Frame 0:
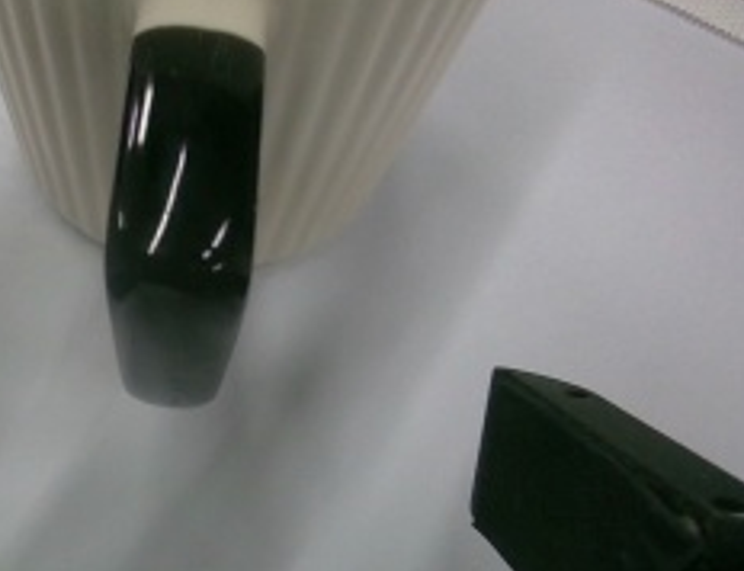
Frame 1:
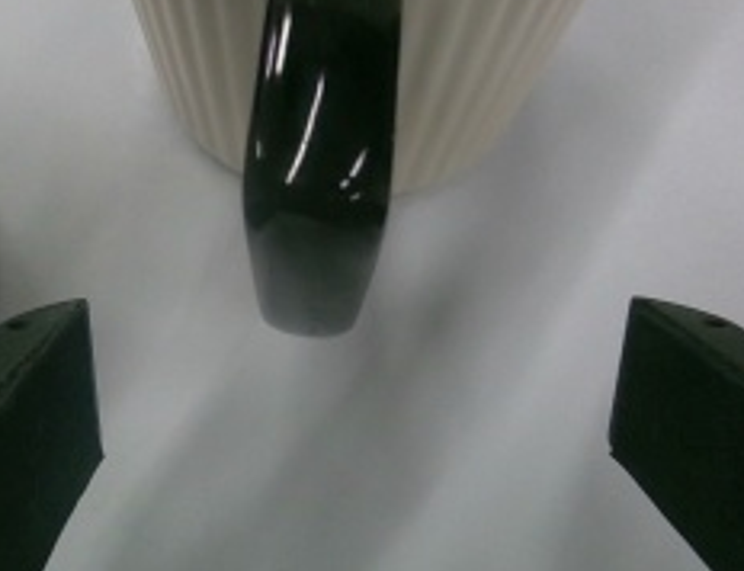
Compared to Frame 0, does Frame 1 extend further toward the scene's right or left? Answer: left
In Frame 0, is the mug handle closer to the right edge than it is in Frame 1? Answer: no
